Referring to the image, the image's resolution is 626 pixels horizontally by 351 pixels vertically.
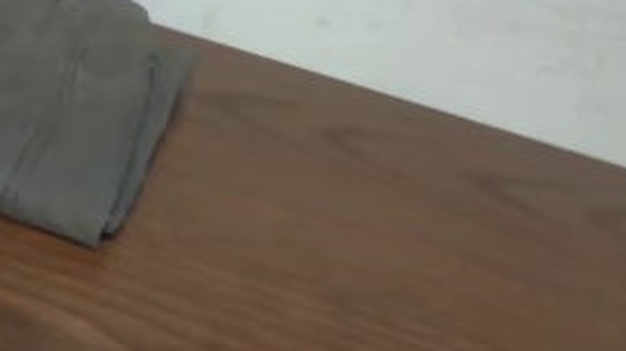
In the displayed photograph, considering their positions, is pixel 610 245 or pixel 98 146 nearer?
pixel 98 146

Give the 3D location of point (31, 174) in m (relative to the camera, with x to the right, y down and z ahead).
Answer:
(-0.138, -0.001, 0.357)

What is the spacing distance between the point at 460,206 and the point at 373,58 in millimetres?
159

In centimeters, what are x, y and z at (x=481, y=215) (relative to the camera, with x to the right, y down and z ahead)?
(11.0, 2.7, 50.8)

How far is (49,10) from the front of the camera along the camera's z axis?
1.593ft

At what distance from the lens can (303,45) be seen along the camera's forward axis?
604mm

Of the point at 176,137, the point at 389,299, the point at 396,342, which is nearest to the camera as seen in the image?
the point at 396,342

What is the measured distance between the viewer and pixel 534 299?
448 mm

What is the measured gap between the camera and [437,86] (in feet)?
2.03

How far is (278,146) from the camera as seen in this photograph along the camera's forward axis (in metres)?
0.50

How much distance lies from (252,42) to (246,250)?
0.831 feet

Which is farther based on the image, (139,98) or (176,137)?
(176,137)

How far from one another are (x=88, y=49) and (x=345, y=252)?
0.657 feet

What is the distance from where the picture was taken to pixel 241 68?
1.888 ft

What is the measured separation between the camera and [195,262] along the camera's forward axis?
375 mm

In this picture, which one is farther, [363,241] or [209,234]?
[363,241]

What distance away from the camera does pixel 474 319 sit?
412 millimetres

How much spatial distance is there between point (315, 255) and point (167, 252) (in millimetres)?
84

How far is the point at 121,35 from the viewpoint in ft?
1.60

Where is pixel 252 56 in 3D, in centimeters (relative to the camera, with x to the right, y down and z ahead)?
(-5.0, -9.6, 60.5)

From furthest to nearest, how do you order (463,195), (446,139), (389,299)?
1. (446,139)
2. (463,195)
3. (389,299)

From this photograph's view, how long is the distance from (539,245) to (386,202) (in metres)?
0.10

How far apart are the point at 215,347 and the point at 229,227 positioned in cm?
9.0
